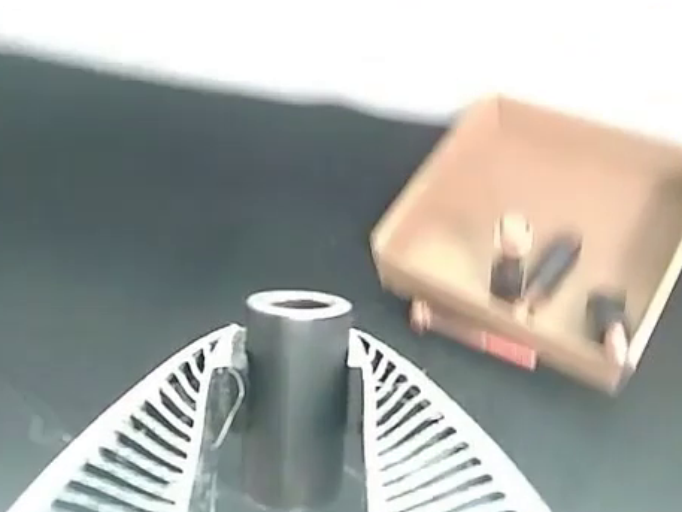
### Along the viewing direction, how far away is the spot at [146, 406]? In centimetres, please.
11 centimetres

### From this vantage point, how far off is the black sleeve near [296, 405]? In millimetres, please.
125 millimetres

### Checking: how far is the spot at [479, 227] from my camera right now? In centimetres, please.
49 centimetres

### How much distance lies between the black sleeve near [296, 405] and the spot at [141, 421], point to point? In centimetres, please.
3 centimetres

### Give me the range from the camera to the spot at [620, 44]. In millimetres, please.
457 millimetres

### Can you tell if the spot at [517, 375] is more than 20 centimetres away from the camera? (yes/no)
Yes

